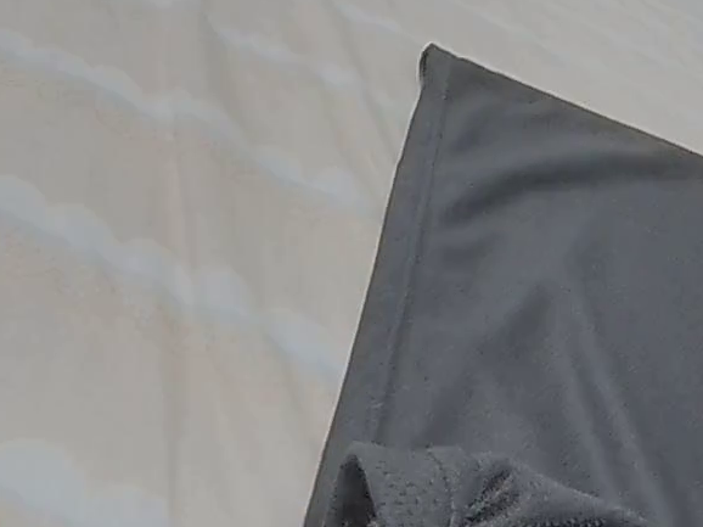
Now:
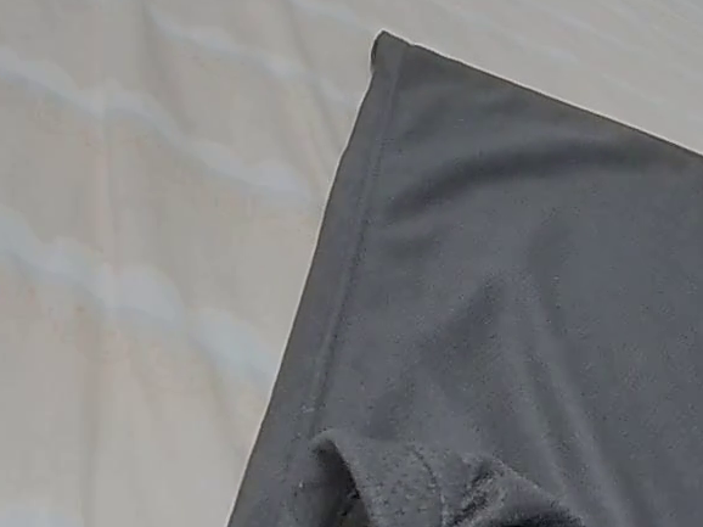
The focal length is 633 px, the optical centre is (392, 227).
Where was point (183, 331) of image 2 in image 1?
[257, 329]
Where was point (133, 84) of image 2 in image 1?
[197, 91]
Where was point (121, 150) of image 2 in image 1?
[190, 155]
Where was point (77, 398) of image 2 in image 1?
[160, 391]
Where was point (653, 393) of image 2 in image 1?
[691, 395]
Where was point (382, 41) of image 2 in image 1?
[430, 53]
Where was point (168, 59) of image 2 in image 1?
[229, 67]
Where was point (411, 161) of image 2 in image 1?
[463, 170]
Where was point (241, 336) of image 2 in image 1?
[311, 334]
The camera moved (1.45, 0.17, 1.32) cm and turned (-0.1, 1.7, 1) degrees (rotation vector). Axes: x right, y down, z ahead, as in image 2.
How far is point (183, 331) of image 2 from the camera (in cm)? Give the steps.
Match in image 1: (257, 329)
Lens distortion: too large to triangulate
Estimated depth ≈ 18.6 cm
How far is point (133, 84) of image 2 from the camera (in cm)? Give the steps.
Match in image 1: (197, 91)
Lens distortion: too large to triangulate
Estimated depth ≈ 25.4 cm
